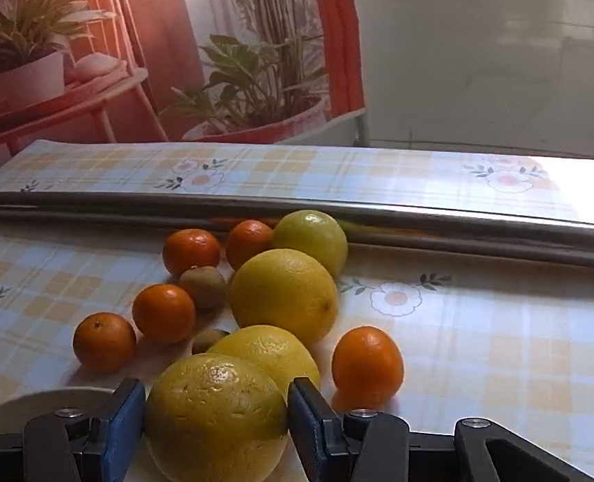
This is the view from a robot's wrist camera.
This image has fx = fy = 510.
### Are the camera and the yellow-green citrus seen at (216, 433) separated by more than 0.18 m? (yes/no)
no

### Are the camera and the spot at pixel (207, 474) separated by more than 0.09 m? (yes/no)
yes

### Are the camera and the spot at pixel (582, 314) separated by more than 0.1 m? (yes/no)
yes

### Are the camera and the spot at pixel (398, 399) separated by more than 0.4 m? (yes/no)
no

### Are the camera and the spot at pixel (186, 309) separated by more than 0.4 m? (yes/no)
no

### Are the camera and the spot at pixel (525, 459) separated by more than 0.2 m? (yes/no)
no

